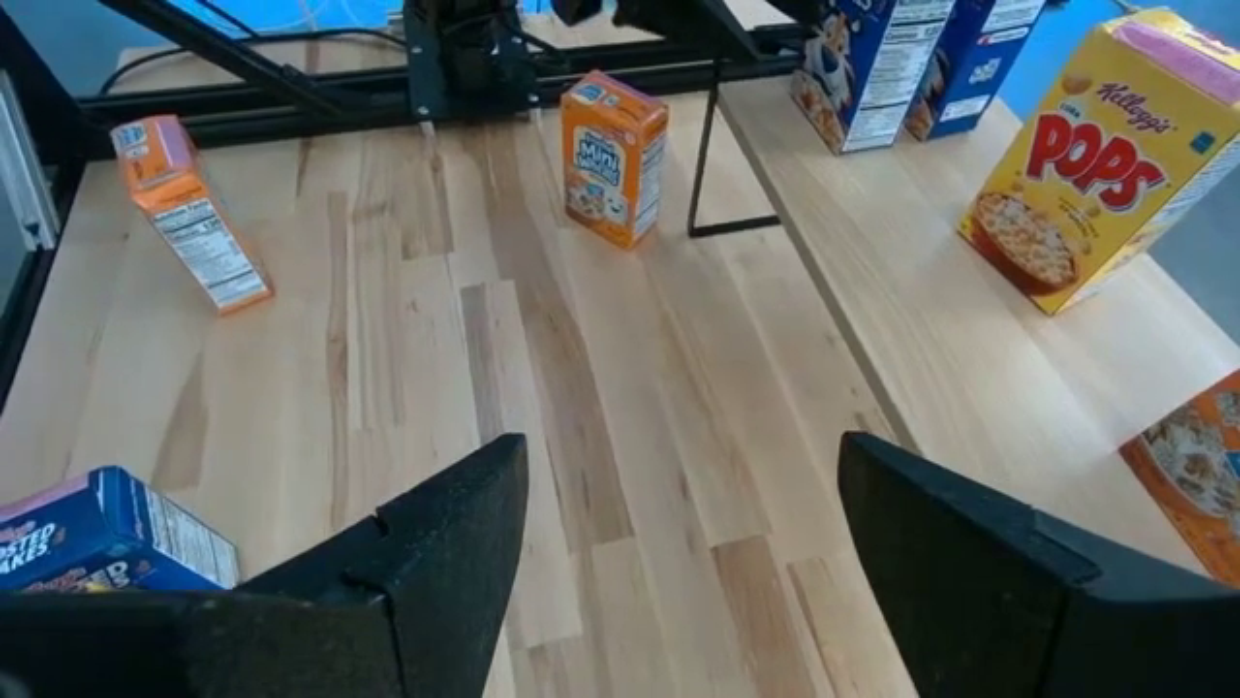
How broad is the orange box at (157,154)? I need it in cm. ~4.3 centimetres
Which is the more distant of the orange box at (157,154) and the blue cereal box at (989,30)? The orange box
Tell me how far it is between the blue cereal box at (989,30) and the orange box at (157,154). I need it in cm. ~51.1 centimetres
